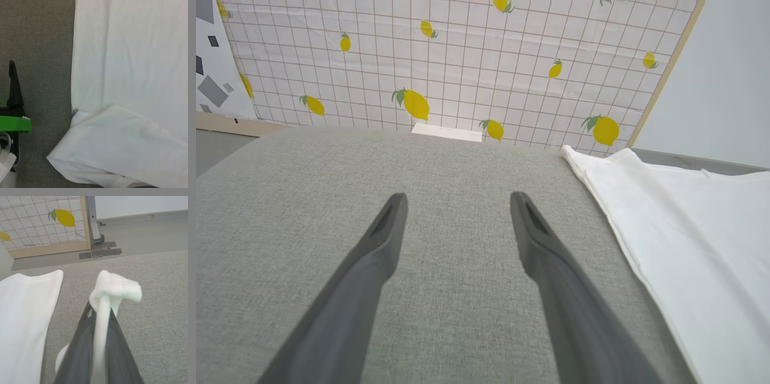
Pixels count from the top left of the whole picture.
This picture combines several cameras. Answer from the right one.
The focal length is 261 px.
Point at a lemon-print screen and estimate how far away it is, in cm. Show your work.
Pixel: (454, 53)
Endpoints: (247, 77), (666, 77)
Size in the image = 666 − 247 = 419 px
True size ≈ 126.3 cm
Depth = focal length × true size / size in the image = 261 × 126.3 / 419 = 78.7 cm
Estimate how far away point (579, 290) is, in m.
0.07
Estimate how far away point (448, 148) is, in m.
0.32
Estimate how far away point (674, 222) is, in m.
0.23
